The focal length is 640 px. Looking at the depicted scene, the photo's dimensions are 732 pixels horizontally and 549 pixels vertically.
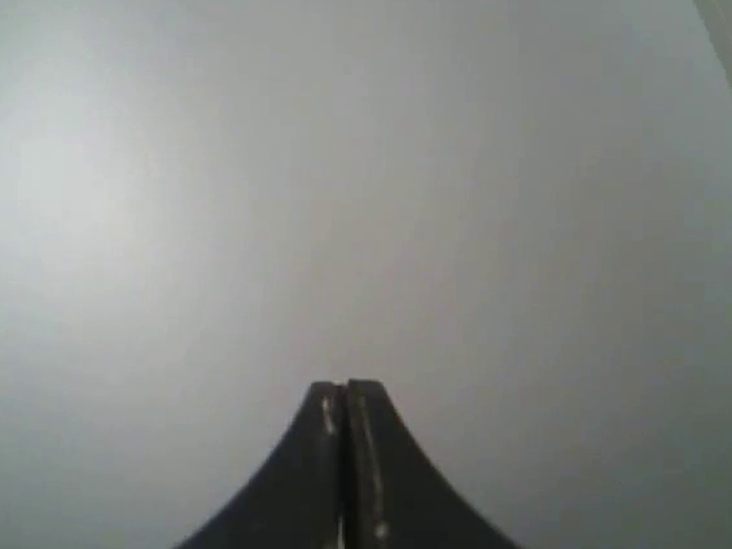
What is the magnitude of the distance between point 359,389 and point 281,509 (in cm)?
3.9

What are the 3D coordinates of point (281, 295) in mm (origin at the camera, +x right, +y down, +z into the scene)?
(-39, 10, 298)

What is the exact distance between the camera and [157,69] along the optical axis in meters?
0.313

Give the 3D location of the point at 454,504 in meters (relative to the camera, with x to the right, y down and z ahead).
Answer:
(0.011, 0.028, 0.078)

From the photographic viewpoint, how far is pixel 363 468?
8.7cm

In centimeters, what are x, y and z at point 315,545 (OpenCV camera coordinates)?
(-0.5, 2.8, 6.8)

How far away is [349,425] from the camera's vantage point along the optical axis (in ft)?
0.322

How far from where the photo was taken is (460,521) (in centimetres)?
7.4

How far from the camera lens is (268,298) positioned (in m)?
0.297

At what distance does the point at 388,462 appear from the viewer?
3.42 inches

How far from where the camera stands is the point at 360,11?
324 millimetres

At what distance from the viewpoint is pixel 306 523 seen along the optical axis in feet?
0.237

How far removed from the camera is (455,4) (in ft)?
1.074
